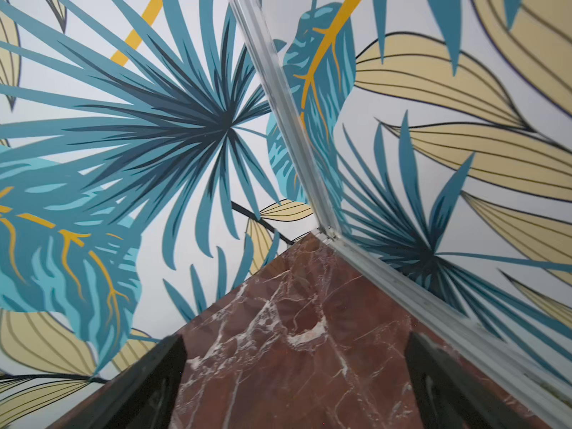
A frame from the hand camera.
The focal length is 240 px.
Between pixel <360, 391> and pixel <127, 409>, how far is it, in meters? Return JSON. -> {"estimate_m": 0.293}
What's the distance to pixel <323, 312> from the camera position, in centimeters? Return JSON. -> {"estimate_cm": 38.5}
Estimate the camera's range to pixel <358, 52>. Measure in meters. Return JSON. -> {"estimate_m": 0.255}
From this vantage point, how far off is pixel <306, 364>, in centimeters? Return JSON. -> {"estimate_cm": 33.6}
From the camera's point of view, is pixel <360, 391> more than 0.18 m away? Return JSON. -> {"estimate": true}
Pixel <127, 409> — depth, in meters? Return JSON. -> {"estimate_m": 0.069}
